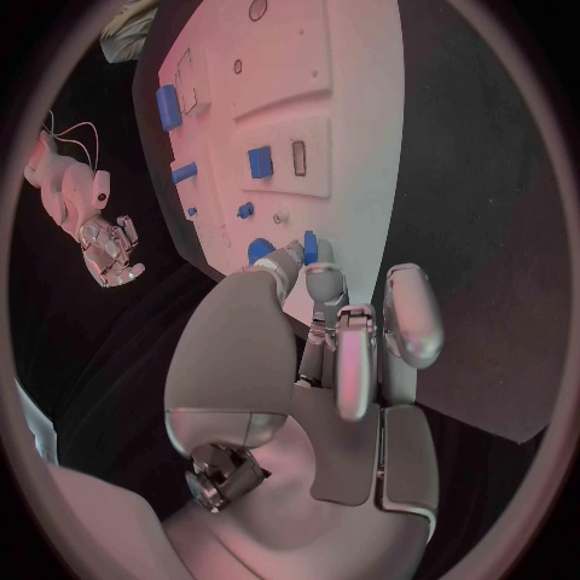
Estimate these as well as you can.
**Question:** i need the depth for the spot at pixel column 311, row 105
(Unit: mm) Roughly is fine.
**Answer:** 99 mm.

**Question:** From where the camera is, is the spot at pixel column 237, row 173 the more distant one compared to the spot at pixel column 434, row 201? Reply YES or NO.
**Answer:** YES.

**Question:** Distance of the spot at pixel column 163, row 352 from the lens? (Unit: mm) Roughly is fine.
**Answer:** 626 mm.

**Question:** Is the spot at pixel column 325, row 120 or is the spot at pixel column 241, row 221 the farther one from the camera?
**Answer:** The spot at pixel column 241, row 221.

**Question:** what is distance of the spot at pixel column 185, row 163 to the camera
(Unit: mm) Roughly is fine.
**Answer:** 205 mm.

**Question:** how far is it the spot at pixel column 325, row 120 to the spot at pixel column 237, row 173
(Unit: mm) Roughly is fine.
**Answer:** 118 mm.

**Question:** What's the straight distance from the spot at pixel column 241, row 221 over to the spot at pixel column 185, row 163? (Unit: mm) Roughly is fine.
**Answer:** 135 mm.

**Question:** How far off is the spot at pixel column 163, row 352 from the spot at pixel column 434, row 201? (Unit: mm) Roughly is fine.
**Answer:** 949 mm.

